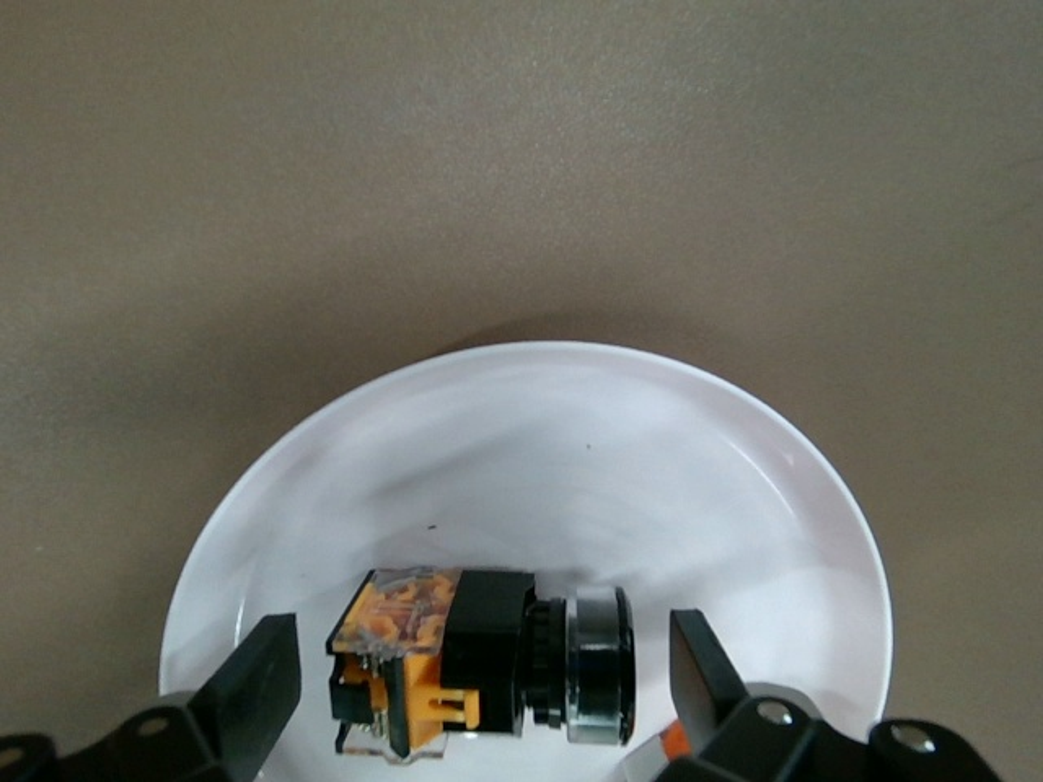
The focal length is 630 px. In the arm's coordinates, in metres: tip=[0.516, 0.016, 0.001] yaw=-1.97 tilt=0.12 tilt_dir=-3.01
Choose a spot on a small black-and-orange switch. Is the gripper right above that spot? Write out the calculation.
Small black-and-orange switch: at (473, 658)
Going straight down, the gripper lands at: (483, 623)
Gap right in the image ≈ -0.003 m
Gap up in the image ≈ 0.009 m, ignoring height (the point only appears below the landing spot because of the viewpoint)
Image right, in the arm's axes = (cos(yaw), sin(yaw)) = (cos(-1.97), sin(-1.97)) = (-0.389, -0.921)
Image up, in the arm's axes = (-sin(yaw), cos(yaw)) = (0.921, -0.389)
Move = gap right · image right + gap up · image up = -0.003 · (-0.389, -0.921) + 0.009 · (0.921, -0.389) = (0.009, -0.001) m
New position = tip + move = (0.516, 0.016) + (0.009, -0.001) = (0.525, 0.015) m
Distance to move = √(0.009² + (-0.001)²) = 0.009 m
Lined up (within 0.02 m)? 0.009 < 0.02, so yes
